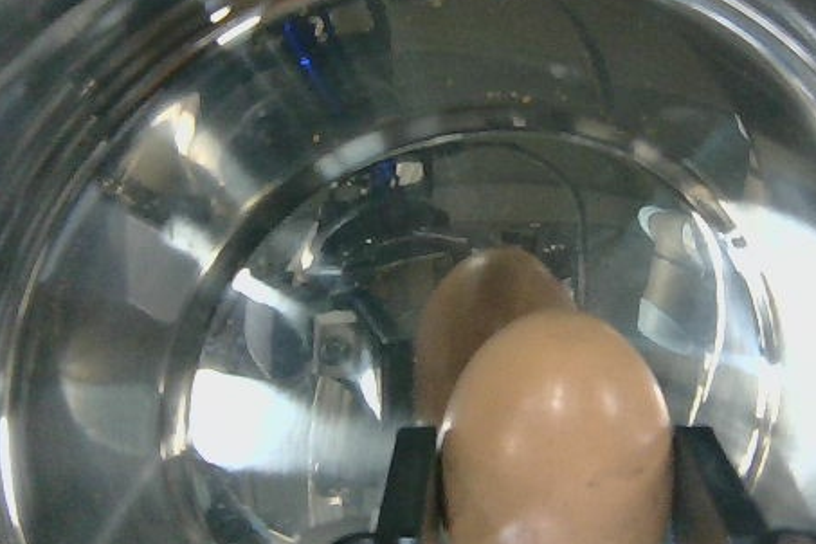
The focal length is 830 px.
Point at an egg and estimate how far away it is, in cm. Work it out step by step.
Position in the image: (553, 431)
Edges: (442, 458), (670, 458)
Span in pixels = 670 − 442 = 228 px
Real span ≈ 3.8 cm
Depth = focal length × real span / span in pixels = 830 × 3.8 / 228 = 13.8 cm
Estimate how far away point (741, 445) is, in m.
0.207
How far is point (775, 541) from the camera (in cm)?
11.3
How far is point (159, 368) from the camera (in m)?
0.172
